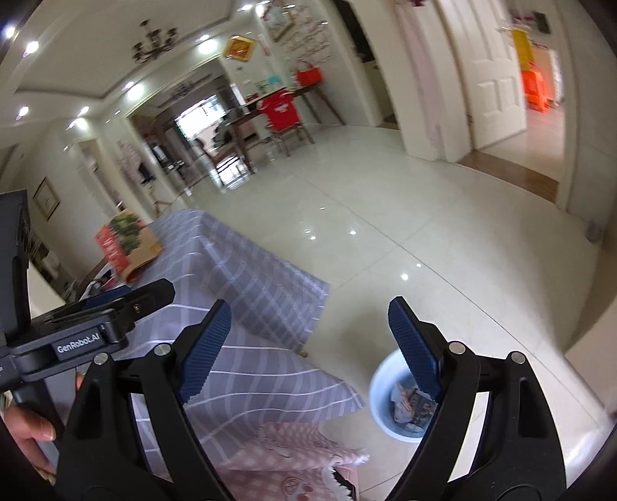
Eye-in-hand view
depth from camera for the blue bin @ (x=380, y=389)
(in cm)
44.3
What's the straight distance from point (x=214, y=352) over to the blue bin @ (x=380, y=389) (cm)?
51.0
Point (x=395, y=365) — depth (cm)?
47.4
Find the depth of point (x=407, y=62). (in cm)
102.7
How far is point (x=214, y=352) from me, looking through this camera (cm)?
8.0
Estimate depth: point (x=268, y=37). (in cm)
277.7
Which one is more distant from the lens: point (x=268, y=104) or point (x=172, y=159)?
point (x=172, y=159)
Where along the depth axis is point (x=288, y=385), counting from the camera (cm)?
25.4
